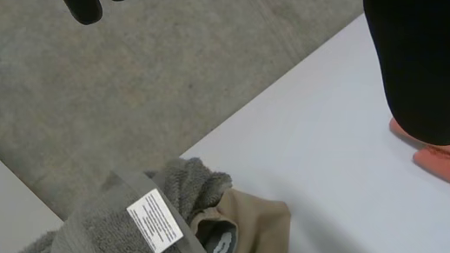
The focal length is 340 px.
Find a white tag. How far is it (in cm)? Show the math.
Location: (149, 213)
Edges: (141, 198), (170, 245)
Span in pixels = √((170 − 141)² + (245 − 198)²) = 55 px
Physical span ≈ 4.3 cm
Depth = focal length × physical span ÷ span in pixels = 340 × 4.3 ÷ 55 = 26.6 cm
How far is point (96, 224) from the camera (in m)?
0.279
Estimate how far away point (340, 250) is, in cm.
26.2
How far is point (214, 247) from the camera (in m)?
0.315
